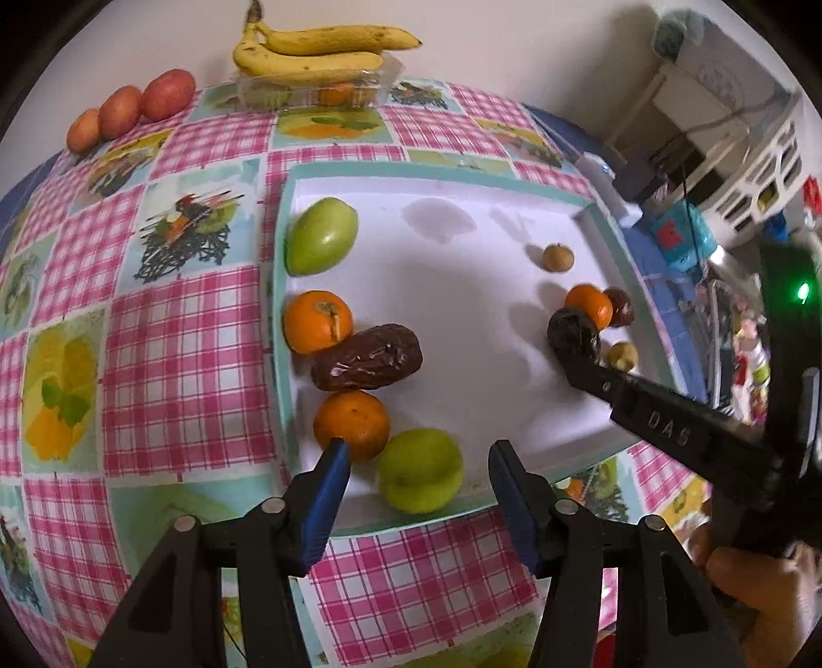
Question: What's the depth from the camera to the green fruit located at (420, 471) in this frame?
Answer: The depth is 0.129 m.

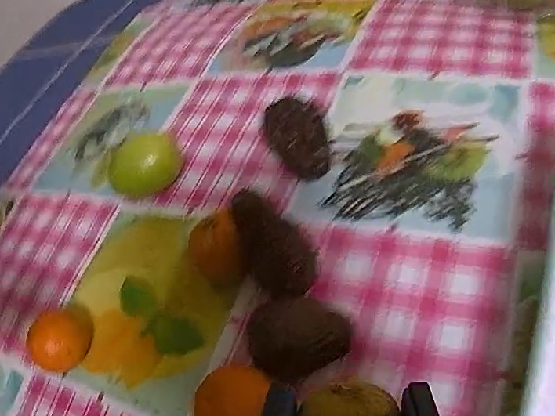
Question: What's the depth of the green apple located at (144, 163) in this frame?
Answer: The depth is 0.262 m.

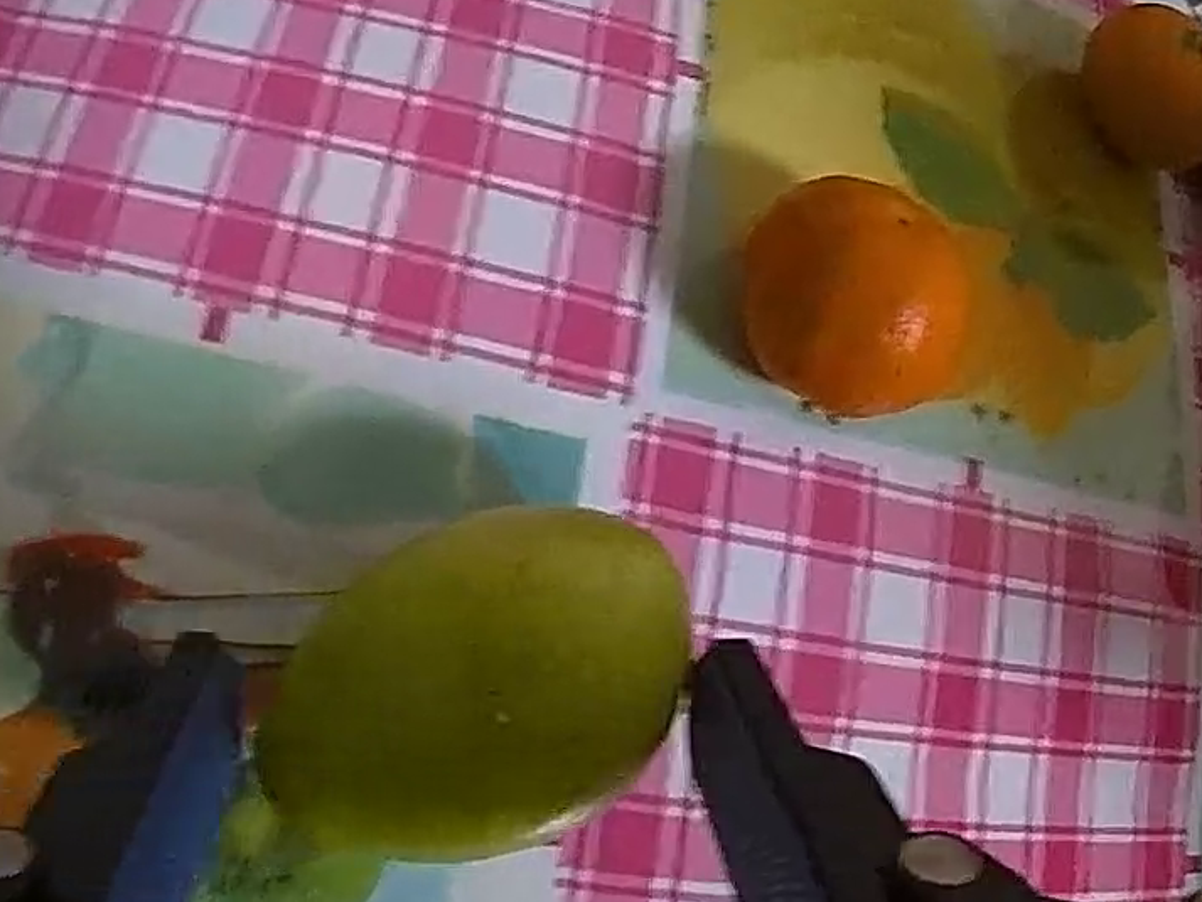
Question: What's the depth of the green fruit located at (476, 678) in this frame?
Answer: The depth is 0.102 m.

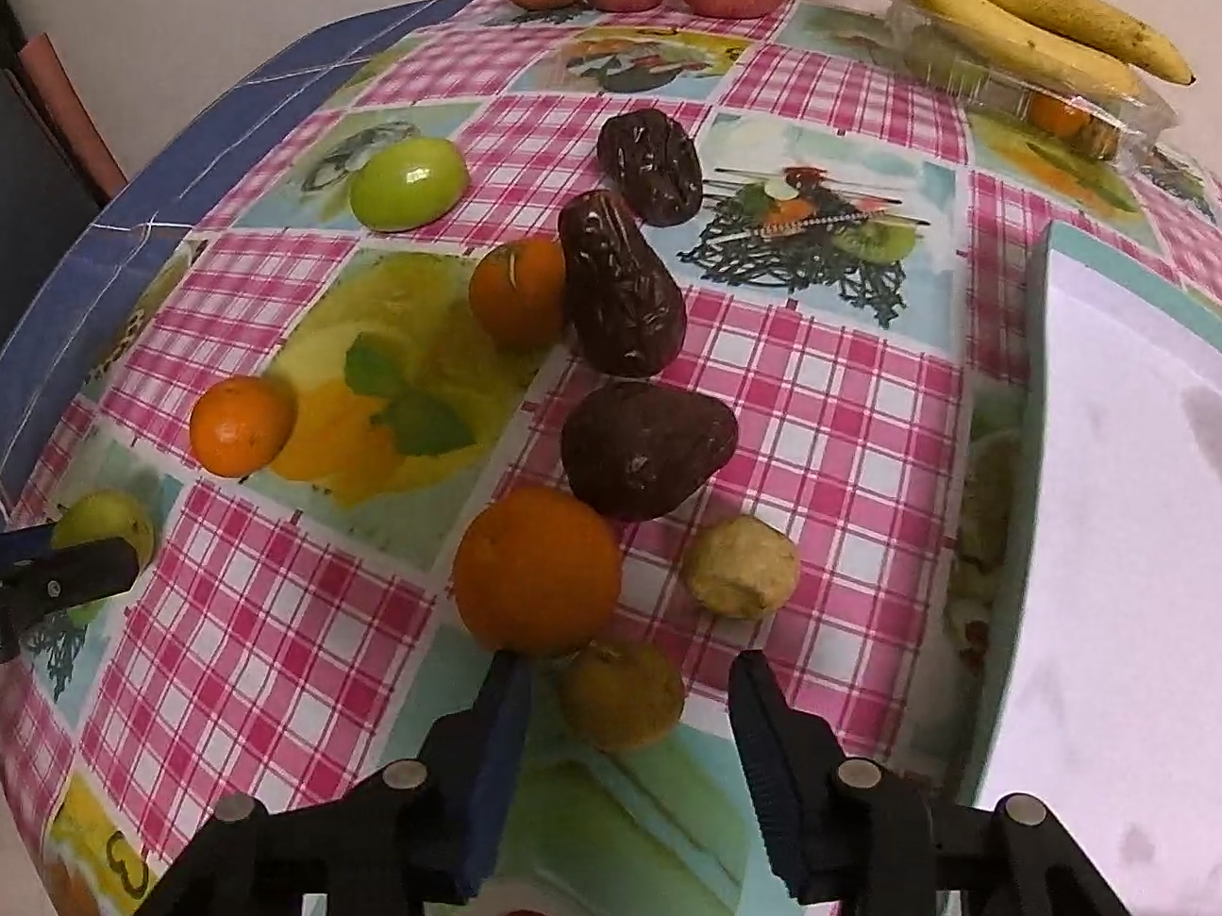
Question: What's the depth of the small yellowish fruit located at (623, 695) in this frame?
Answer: The depth is 0.114 m.

